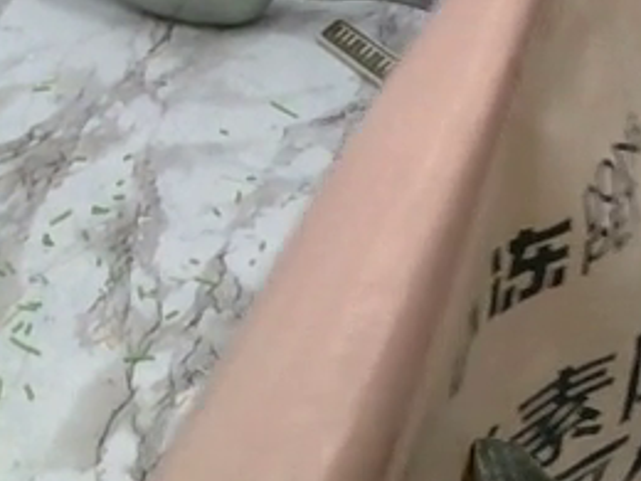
What is the distance between the camera and the surface at column 3, row 381? Use cm. Use a full sentence.
The surface at column 3, row 381 lies at roughly 40.2 cm from the camera.

depth from camera for the surface at column 314, row 8
Use cm. Use a full sentence.
The surface at column 314, row 8 sits 61.1 cm from the camera.

Can you measure the surface at column 126, row 85 to the surface at column 166, row 294? Use cm. Use a full sentence.
From the surface at column 126, row 85 to the surface at column 166, row 294 it is 15.6 cm.

The surface at column 166, row 294: more than 100 cm from the lens or not?
No.

I'm trying to tell which is farther from the camera, the surface at column 521, row 351 or the surface at column 6, row 3. Use a full sentence.
For the surface at column 521, row 351 versus the surface at column 6, row 3, the deeper object is the surface at column 6, row 3.

Between the surface at column 555, row 294 and the surface at column 126, row 85, which is nearer the lens? Use a full sentence.
In the comparison between the surface at column 126, row 85 and the surface at column 555, row 294, the closer to the camera is the surface at column 555, row 294.

What's the 3D distance the surface at column 314, row 8 to the surface at column 3, row 381? Use cm. Use a full sentence.
In the real scene, the surface at column 314, row 8 and the surface at column 3, row 381 are separated by 31.5 cm, point to point.

How far is the surface at column 555, row 294 located from the surface at column 6, row 3? Use cm. Use a full sentence.
From the surface at column 555, row 294 to the surface at column 6, row 3 it is 52.6 cm.

